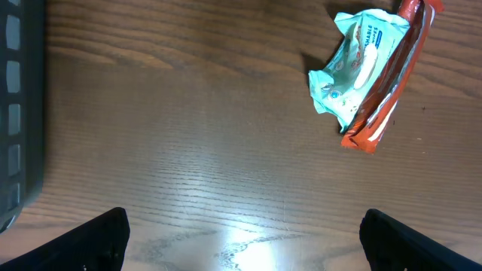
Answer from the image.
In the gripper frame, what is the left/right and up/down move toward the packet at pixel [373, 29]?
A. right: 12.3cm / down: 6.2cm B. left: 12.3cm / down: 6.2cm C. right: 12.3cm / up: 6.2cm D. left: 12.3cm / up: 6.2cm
C
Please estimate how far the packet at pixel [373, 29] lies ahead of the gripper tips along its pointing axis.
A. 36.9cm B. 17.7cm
B
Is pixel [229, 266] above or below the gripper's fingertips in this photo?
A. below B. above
A
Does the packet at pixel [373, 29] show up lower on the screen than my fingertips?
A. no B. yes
A
